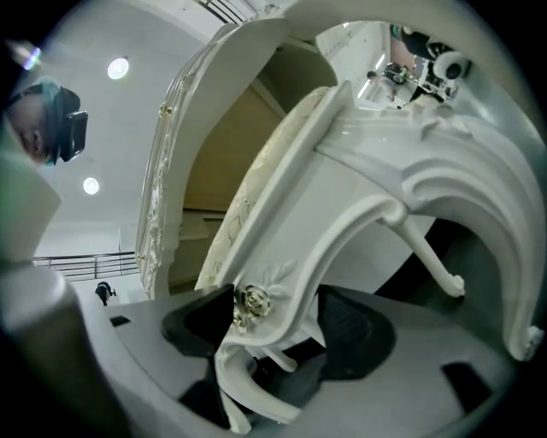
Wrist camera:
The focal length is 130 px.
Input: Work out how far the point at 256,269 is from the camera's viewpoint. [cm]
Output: 8.4 cm
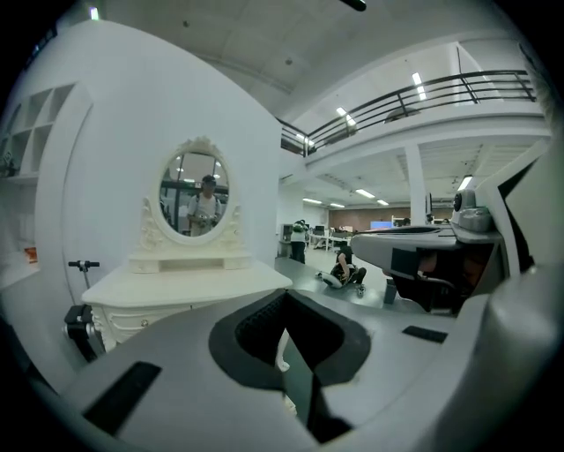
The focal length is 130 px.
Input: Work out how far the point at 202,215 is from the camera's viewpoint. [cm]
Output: 79.6 cm
